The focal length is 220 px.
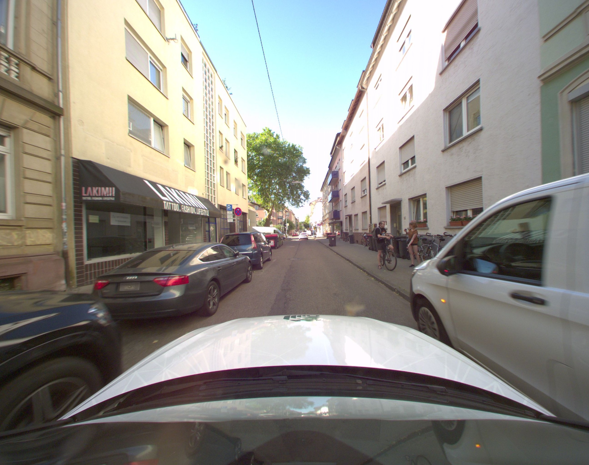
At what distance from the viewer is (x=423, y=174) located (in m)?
9.32

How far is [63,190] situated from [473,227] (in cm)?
892

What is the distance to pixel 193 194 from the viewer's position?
12.9 metres

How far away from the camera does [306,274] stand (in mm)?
7893

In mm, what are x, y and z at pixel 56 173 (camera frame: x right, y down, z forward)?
(-6338, -1487, 5776)

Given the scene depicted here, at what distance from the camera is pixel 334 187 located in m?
35.2

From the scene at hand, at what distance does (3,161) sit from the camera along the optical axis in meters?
5.23

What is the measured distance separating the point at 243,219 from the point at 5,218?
2025 centimetres

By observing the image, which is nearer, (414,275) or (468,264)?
(468,264)

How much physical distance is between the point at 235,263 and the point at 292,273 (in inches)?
120

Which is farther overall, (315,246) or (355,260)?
(315,246)

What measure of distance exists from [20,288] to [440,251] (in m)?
3.90

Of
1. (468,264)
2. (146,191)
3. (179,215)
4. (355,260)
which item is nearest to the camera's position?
(468,264)

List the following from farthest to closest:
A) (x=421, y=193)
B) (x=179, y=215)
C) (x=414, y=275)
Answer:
1. (x=179, y=215)
2. (x=421, y=193)
3. (x=414, y=275)

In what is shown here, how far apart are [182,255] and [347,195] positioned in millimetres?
22999

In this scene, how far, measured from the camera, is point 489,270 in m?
2.03

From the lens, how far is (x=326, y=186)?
47.4 metres

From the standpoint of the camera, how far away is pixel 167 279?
3.55m

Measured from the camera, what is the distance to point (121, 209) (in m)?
13.9

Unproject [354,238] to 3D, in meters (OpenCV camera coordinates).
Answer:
(5.70, 0.75, 22.66)

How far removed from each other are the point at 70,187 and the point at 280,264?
7564 mm

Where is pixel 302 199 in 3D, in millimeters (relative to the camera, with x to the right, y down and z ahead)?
(864, -6880, 48696)

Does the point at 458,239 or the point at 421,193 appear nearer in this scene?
the point at 458,239
